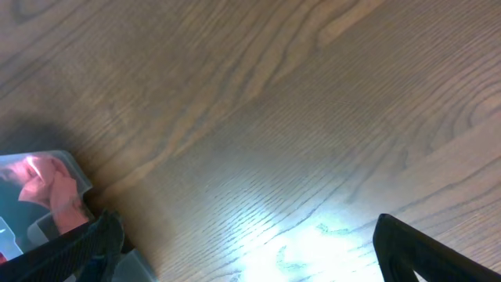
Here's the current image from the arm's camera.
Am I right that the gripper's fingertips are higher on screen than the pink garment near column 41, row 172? No.
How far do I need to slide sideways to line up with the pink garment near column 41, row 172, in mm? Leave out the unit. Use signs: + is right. -238
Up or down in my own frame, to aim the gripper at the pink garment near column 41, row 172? down
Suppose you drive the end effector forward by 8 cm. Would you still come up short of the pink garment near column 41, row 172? Yes.
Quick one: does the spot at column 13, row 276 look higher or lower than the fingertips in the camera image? Lower.
